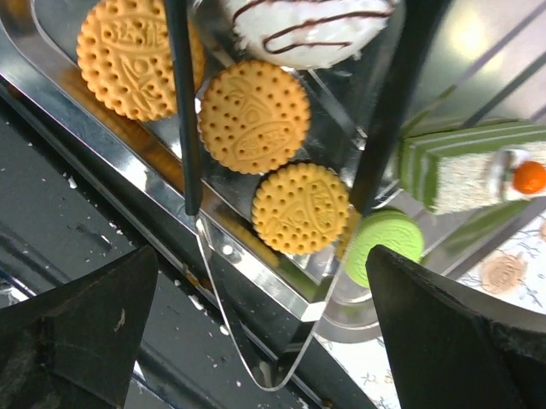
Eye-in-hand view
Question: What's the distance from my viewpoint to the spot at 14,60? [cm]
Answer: 13.6 centimetres

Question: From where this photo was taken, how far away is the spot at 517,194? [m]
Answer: 0.153 metres

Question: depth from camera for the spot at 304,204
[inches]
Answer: 7.0 inches

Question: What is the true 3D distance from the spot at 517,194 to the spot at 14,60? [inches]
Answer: 8.1 inches

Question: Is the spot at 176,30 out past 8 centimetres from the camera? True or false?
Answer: true

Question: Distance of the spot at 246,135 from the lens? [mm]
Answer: 158 millimetres

